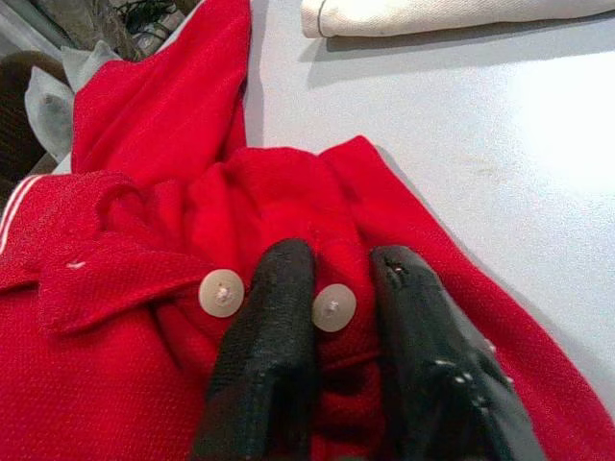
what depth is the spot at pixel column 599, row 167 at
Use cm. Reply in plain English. In this image, the depth of the spot at pixel column 599, row 167 is roughly 10.6 cm.
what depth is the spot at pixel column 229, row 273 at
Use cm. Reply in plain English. In this image, the depth of the spot at pixel column 229, row 273 is roughly 8.6 cm.
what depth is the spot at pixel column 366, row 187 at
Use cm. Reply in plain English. In this image, the depth of the spot at pixel column 366, row 187 is roughly 12.7 cm.
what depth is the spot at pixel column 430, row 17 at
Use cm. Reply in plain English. In this image, the depth of the spot at pixel column 430, row 17 is roughly 14.8 cm.
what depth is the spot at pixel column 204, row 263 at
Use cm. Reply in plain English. In this image, the depth of the spot at pixel column 204, row 263 is roughly 9.8 cm.
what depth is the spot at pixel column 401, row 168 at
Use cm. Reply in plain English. In this image, the depth of the spot at pixel column 401, row 168 is roughly 13.7 cm.
